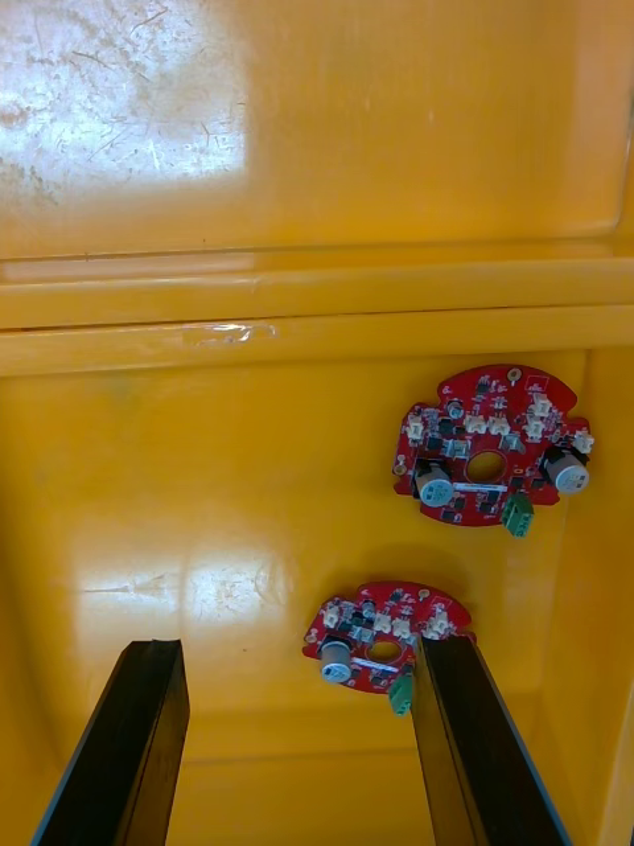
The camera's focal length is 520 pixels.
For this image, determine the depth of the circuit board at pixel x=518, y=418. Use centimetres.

24

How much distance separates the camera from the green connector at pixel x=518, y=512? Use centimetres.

25

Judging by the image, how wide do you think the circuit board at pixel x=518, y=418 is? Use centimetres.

8

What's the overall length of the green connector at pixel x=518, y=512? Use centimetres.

2

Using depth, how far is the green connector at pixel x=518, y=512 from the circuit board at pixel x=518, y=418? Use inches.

2

